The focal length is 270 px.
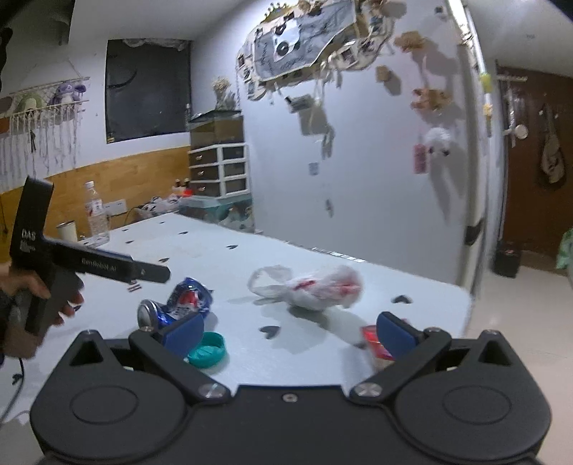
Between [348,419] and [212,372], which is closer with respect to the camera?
[348,419]

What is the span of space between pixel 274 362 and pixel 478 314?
1.648 metres

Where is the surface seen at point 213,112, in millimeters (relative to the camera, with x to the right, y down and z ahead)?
(-428, -731, 1257)

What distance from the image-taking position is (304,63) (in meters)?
0.974

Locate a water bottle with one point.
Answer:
(97,217)

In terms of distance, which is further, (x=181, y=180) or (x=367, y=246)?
(x=181, y=180)

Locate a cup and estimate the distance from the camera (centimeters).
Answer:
(66, 230), 68.4 centimeters

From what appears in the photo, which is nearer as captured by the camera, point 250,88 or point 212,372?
point 212,372

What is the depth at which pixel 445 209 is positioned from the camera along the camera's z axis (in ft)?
2.656

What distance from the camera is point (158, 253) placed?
0.634 meters

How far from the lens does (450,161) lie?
742 mm

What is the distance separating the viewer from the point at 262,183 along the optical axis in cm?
142.9

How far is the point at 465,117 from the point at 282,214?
988mm

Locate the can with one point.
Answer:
[176,303]

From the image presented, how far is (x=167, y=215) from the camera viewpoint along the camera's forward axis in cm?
111.2

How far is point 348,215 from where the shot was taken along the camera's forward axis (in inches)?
43.63

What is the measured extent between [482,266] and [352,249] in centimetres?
97.6

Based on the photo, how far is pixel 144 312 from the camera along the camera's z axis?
11.19 inches

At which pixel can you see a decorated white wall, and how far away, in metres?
(376, 179), 0.964 metres

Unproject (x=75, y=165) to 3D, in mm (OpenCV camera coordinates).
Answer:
(-1322, -503, 1148)

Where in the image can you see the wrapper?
[372,337]

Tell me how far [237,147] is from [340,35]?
32.21 inches
